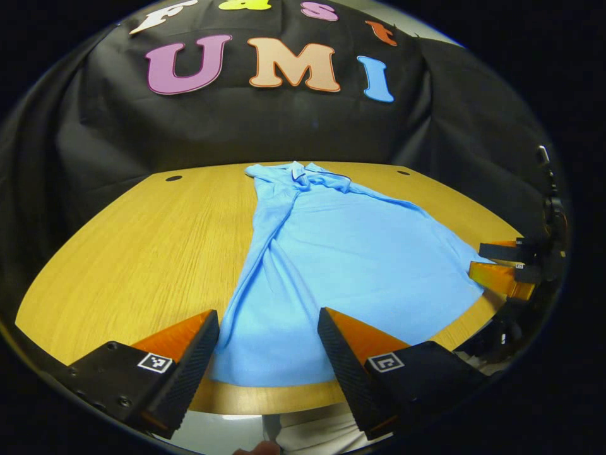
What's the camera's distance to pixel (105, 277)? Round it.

6 inches

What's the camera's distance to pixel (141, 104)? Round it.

15 inches

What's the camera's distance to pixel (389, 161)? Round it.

32 inches

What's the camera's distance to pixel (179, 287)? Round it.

7 inches

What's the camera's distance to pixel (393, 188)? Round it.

20 inches

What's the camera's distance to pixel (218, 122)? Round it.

21 inches

